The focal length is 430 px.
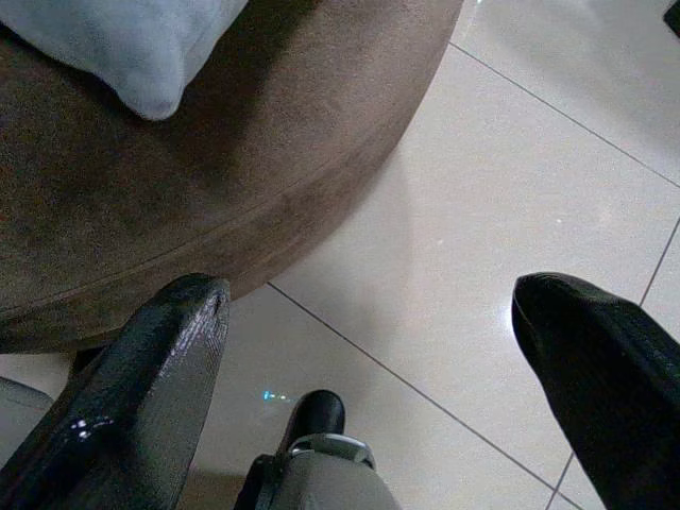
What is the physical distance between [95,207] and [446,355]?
1.676 ft

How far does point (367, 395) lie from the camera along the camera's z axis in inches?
23.49

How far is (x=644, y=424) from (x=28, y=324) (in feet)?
1.027

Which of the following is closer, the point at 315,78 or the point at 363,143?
the point at 315,78

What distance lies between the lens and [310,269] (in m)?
0.634

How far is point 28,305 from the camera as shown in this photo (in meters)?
0.255

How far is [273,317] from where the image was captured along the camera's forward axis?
2.006 ft

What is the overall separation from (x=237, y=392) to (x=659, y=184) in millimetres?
771

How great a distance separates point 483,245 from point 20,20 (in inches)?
23.81

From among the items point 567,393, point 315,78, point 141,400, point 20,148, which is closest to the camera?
point 141,400

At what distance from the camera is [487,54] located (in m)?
0.782

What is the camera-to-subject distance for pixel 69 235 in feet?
0.789

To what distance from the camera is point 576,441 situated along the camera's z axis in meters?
0.081

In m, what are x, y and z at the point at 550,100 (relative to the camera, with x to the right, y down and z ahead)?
(0.385, -0.268, 0.771)

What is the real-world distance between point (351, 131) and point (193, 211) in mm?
122

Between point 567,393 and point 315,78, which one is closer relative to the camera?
point 567,393

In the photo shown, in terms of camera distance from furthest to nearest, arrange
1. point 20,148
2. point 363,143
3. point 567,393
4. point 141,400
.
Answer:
1. point 363,143
2. point 20,148
3. point 567,393
4. point 141,400

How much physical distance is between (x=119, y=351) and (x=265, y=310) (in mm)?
555

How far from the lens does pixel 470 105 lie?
0.740 metres

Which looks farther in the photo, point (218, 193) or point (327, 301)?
point (327, 301)

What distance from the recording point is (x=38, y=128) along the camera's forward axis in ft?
0.751

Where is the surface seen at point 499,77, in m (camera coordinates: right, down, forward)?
(0.292, -0.309, 0.769)

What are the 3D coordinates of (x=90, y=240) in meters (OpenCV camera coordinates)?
(-0.140, -0.005, 0.246)
